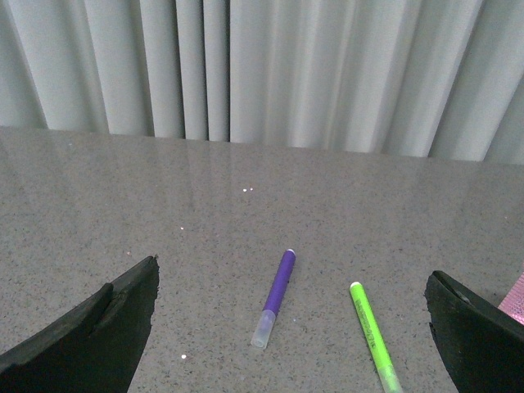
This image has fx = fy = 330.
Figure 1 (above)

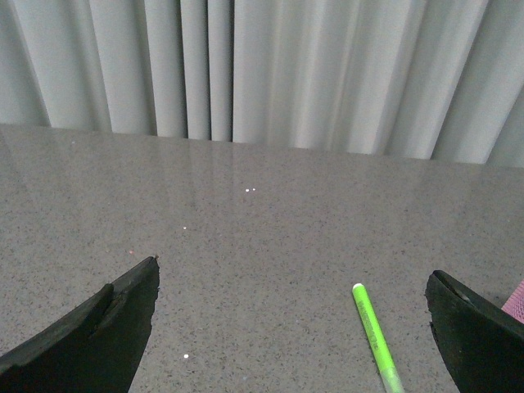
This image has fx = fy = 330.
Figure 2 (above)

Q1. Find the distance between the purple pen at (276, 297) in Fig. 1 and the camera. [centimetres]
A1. 35.1 centimeters

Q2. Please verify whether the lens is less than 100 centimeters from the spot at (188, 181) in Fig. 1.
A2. yes

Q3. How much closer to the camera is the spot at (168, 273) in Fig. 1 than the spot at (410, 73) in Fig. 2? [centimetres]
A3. 25.6 centimeters

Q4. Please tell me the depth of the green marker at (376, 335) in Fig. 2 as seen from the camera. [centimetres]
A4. 31.8 centimeters

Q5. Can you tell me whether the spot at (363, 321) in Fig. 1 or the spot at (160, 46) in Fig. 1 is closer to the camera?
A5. the spot at (363, 321) in Fig. 1

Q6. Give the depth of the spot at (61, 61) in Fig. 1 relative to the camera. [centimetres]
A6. 66.6 centimeters

